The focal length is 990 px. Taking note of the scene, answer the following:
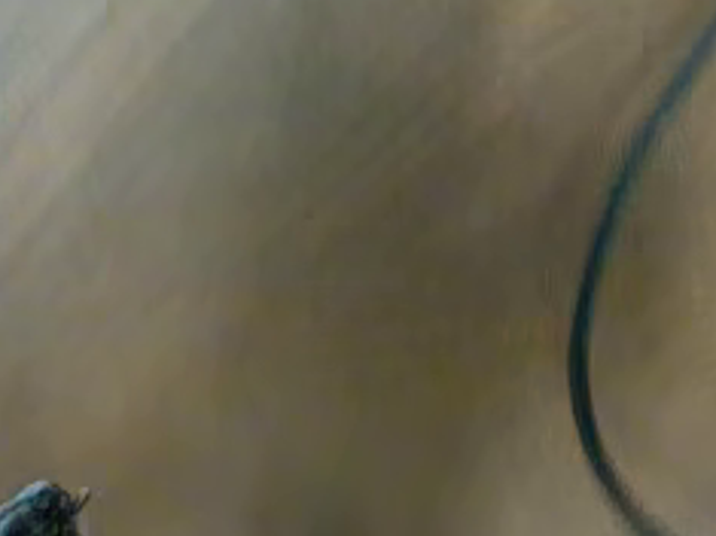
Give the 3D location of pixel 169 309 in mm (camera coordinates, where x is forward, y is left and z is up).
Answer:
(411, 73, -15)

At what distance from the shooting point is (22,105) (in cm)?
48.5

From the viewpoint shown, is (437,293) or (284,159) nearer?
(437,293)

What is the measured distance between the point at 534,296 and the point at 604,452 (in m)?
0.05

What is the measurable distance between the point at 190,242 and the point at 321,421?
0.09 meters

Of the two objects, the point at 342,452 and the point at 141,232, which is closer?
the point at 342,452

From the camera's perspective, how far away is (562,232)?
26.5cm

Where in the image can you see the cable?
(598,251)

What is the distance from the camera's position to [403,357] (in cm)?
31.5

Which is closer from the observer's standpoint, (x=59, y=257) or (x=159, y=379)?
(x=159, y=379)

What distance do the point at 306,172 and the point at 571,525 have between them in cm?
14.5

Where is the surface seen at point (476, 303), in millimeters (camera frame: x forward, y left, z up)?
(290, -36, -10)

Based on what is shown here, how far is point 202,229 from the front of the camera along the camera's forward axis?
1.273ft

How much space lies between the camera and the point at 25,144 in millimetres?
488

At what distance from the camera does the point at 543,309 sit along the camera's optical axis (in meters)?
0.27

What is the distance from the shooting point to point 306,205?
1.123ft

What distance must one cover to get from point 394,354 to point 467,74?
3.64 inches

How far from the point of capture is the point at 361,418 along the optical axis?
33.2 centimetres
